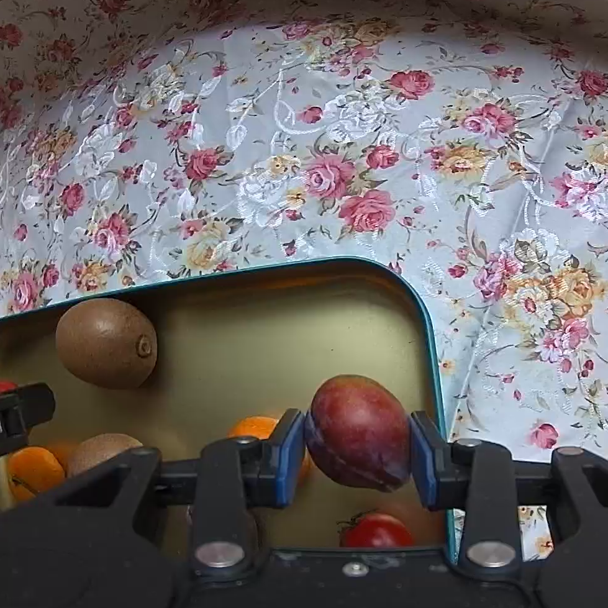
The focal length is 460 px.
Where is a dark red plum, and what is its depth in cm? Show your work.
Location: (359, 440)
Opposite edges: (352, 487), (368, 378)
Apparent span = √((368 − 352)² + (487 − 378)²) = 110 px
Physical span ≈ 3.4 cm
Distance = focal length × physical span ÷ apparent span = 460 × 3.4 ÷ 110 = 14.2 cm
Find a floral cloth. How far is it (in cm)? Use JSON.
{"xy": [346, 181], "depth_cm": 25.2}
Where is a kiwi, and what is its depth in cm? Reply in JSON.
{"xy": [107, 342], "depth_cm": 20.7}
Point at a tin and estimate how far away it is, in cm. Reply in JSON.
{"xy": [283, 324], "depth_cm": 24.2}
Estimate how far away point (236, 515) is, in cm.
6.6
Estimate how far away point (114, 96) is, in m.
0.298
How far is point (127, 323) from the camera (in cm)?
21.4
